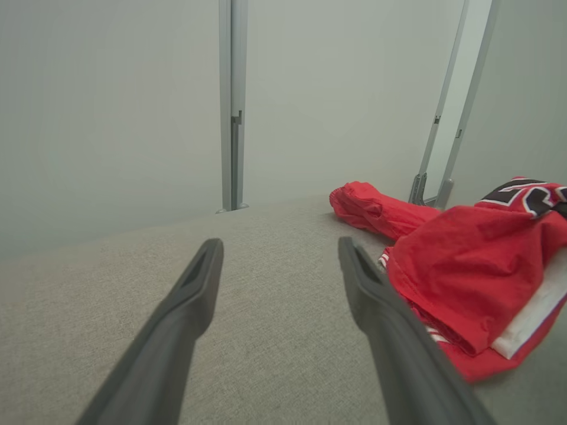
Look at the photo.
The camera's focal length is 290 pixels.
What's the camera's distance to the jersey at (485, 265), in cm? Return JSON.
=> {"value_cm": 24.8}
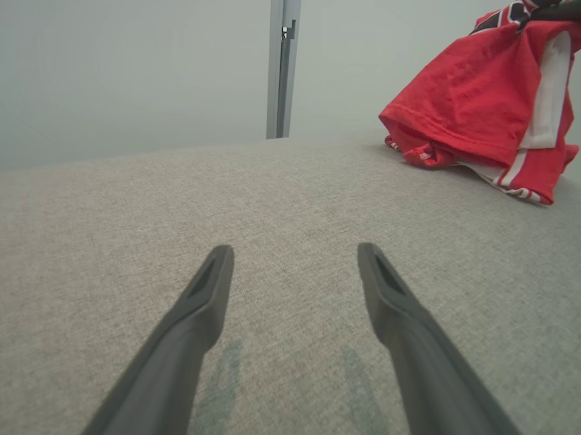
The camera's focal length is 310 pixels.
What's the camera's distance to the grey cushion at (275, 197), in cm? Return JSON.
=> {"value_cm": 23.4}
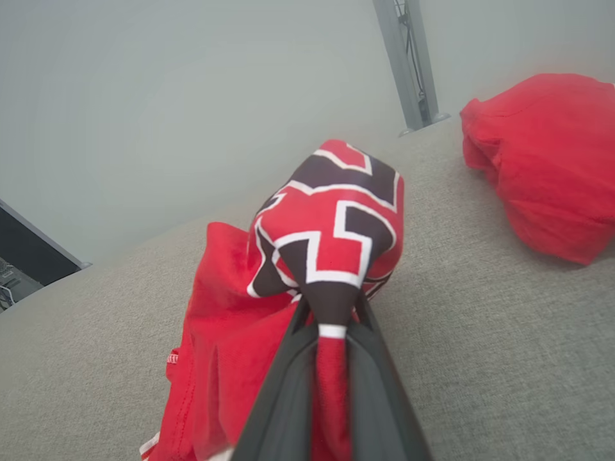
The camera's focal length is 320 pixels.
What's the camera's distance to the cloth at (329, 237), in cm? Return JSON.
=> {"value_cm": 8.9}
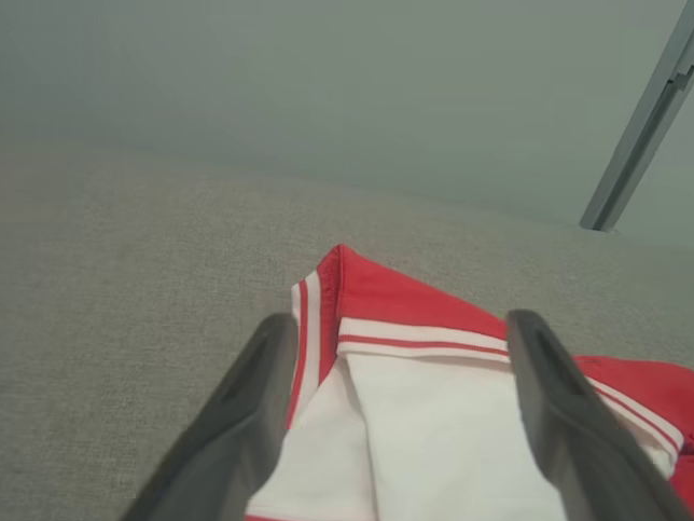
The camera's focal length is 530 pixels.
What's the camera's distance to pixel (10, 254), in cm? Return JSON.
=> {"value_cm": 28.6}
